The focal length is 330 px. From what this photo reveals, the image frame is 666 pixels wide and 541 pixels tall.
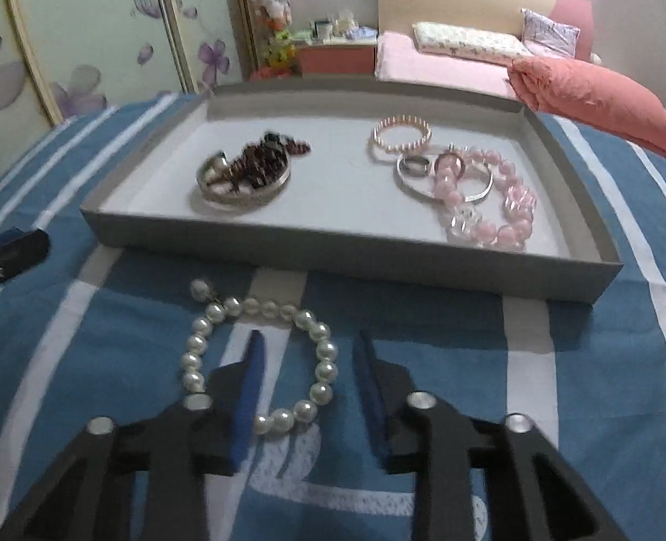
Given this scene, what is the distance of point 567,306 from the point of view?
0.15m

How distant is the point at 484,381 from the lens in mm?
127

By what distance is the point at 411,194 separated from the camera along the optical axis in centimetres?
20.4

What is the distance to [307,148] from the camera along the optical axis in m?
0.24

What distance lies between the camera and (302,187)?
21.3 cm

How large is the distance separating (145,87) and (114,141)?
3.564 feet

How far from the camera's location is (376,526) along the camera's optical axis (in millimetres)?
94

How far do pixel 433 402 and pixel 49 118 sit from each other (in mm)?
1095

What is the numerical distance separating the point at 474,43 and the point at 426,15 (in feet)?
1.48

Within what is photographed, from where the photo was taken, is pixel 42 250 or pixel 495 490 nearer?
pixel 495 490

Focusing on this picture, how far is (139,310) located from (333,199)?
0.13 metres

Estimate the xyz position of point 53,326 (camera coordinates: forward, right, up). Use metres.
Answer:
(0.149, -0.174, -0.038)

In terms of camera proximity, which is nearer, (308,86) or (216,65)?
(308,86)

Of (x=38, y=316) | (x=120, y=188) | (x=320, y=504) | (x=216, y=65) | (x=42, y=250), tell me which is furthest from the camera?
(x=216, y=65)

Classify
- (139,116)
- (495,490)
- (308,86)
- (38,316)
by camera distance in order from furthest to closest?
(139,116)
(308,86)
(38,316)
(495,490)

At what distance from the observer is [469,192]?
0.20m

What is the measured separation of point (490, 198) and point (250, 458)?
20.3 cm

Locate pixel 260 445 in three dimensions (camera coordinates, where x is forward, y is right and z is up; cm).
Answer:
(11.6, -2.8, -7.0)

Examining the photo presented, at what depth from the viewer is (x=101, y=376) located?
131 millimetres

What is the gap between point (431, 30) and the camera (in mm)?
1379

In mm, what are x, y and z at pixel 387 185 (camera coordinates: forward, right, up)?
(211, 36, 56)

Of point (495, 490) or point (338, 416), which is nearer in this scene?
point (495, 490)

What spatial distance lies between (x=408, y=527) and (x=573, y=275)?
132 millimetres
